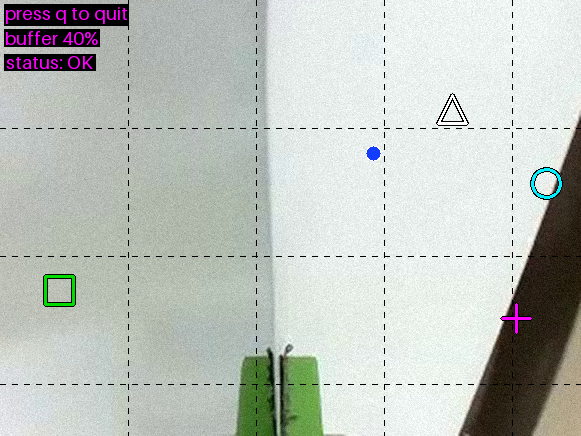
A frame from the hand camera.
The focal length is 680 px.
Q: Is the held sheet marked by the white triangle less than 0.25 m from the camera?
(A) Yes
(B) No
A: (A)
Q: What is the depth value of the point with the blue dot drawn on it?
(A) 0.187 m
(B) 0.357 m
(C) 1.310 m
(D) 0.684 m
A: (A)
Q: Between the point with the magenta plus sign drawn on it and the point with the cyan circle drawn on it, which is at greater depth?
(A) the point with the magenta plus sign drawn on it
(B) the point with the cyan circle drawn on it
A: (A)
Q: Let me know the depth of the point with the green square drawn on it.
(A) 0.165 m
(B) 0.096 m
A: (A)
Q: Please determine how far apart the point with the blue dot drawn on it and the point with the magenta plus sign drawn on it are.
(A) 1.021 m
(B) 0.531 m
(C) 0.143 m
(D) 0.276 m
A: (C)
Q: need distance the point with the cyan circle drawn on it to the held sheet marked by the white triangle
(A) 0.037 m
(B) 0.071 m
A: (B)
